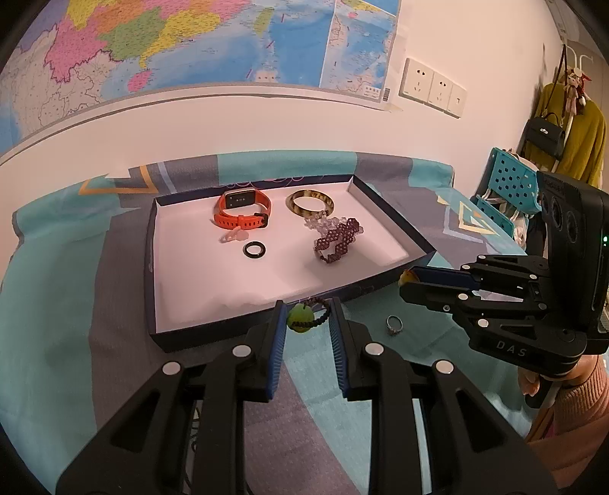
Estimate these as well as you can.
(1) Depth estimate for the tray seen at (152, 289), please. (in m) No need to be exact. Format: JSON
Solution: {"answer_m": 0.16}
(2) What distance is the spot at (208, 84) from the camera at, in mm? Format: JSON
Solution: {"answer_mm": 250}
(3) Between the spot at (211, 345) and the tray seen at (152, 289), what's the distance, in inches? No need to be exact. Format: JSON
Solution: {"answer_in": 3}
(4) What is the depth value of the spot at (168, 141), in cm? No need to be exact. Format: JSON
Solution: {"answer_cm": 28}
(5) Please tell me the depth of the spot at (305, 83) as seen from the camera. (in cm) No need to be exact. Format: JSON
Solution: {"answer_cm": 31}
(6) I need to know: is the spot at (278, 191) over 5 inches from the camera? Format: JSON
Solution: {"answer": true}
